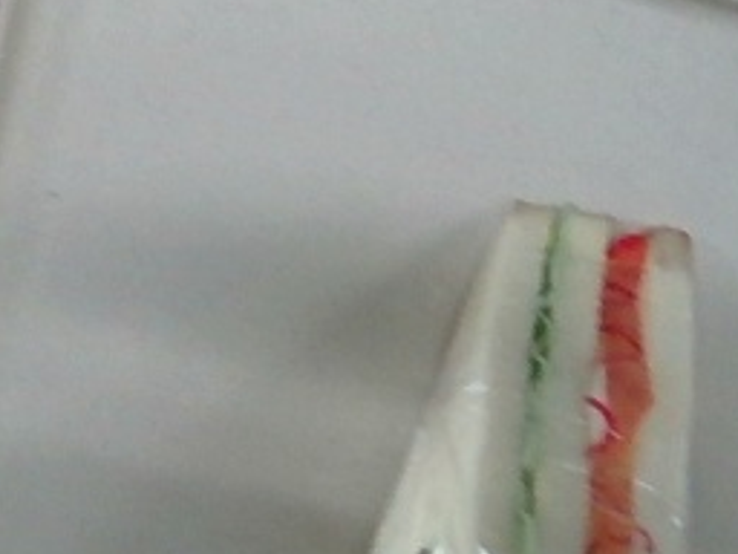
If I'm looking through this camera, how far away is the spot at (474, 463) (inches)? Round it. 10 inches
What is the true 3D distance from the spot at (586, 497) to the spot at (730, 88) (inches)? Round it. 5 inches
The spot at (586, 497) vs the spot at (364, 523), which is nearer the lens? The spot at (586, 497)
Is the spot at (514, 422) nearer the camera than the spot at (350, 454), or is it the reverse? The spot at (514, 422)
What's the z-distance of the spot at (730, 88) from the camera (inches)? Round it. 12 inches
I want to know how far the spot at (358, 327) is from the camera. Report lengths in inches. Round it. 12 inches
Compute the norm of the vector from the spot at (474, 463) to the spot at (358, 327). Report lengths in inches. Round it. 3 inches
